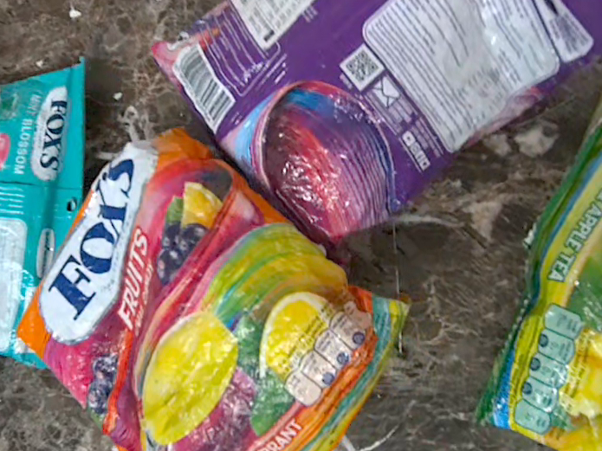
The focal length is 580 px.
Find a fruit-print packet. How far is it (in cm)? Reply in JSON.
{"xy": [197, 320], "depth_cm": 20.4}
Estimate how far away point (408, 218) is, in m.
0.25
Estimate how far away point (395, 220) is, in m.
0.25
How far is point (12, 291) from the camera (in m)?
0.27
